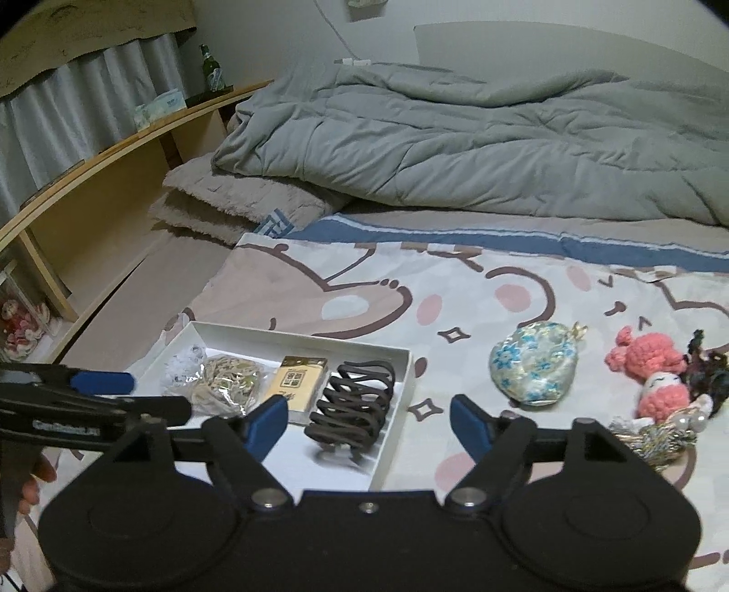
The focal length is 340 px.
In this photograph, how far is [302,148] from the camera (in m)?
0.604

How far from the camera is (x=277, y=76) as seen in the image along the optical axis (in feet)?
3.323

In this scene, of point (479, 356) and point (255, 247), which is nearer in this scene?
point (479, 356)

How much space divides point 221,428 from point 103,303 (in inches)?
31.35

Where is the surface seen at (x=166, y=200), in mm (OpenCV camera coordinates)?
(-539, -306, 737)

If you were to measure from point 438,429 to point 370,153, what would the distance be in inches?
20.50

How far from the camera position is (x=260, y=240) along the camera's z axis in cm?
57.0

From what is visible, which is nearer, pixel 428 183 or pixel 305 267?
pixel 305 267

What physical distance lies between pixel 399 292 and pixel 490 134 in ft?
1.440

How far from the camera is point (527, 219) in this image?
0.555 m

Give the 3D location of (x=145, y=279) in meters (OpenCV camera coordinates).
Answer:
(-0.516, -0.084, 0.646)

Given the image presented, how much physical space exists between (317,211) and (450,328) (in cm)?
43.3

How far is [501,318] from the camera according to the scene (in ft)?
1.231

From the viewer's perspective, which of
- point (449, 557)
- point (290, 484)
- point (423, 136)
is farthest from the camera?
point (423, 136)

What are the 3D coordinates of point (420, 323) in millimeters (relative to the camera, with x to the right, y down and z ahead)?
(57, 8, 399)

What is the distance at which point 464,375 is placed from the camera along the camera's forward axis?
333 mm

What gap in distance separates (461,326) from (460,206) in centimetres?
32.2

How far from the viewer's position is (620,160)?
1.556 ft

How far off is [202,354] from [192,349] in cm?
1.5

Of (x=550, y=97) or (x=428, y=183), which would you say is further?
(x=550, y=97)

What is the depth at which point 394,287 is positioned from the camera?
17.73 inches

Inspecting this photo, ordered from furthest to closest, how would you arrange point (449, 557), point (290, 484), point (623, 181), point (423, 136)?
point (423, 136), point (623, 181), point (290, 484), point (449, 557)

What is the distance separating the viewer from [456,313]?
0.395 m
